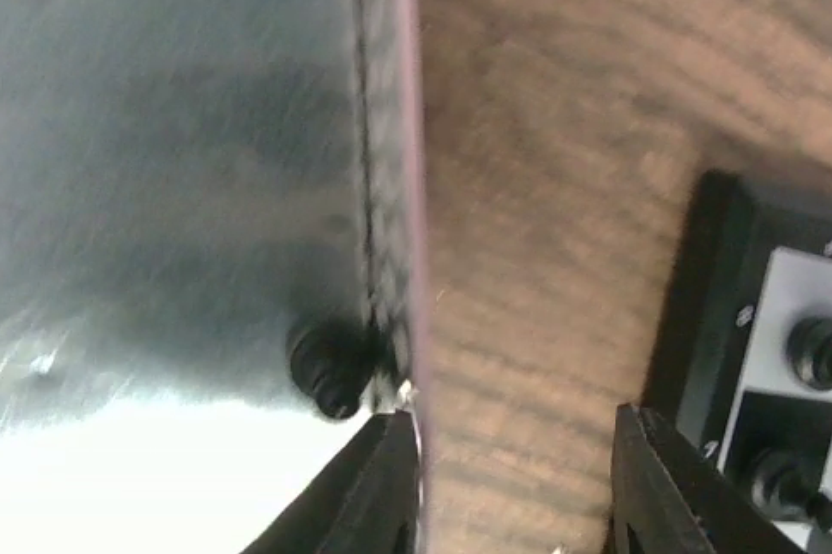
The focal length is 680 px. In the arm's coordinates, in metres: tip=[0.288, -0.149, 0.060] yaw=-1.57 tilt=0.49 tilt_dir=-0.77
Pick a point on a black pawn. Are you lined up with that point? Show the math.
Black pawn: at (783, 492)
Spot straight below the gripper: (432, 350)
Offset right in the image ≈ 0.074 m
Offset up in the image ≈ -0.035 m
Image right, in the arm's axes = (cos(yaw), sin(yaw)) = (cos(-1.57), sin(-1.57)) = (0.001, -1.000)
Image up, in the arm's axes = (-sin(yaw), cos(yaw)) = (1.000, 0.001)
Move = offset right * image right + offset up * image up = 0.074 * (0.001, -1.000) + (-0.035) * (1.000, 0.001) = (-0.035, -0.074) m
Goal = tip + move = (0.288, -0.149) + (-0.035, -0.074) = (0.253, -0.223) m
Length of the move = sqrt((-0.035)^2 + (-0.074)^2) = 0.082 m
Lined up (within 0.02 m)? 0.082 >= 0.02, so no
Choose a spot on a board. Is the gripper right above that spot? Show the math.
Board: at (793, 255)
Spot straight below the gripper: (432, 350)
Offset right in the image ≈ 0.081 m
Offset up in the image ≈ 0.017 m
Image right, in the arm's axes = (cos(yaw), sin(yaw)) = (cos(-1.57), sin(-1.57)) = (0.001, -1.000)
Image up, in the arm's axes = (-sin(yaw), cos(yaw)) = (1.000, 0.001)
Move = offset right * image right + offset up * image up = 0.081 * (0.001, -1.000) + 0.017 * (1.000, 0.001) = (0.017, -0.081) m
Goal = tip + move = (0.288, -0.149) + (0.017, -0.081) = (0.305, -0.230) m
Length of the move = sqrt(0.017^2 + (-0.081)^2) = 0.083 m
Lined up (within 0.02 m)? 0.083 >= 0.02, so no
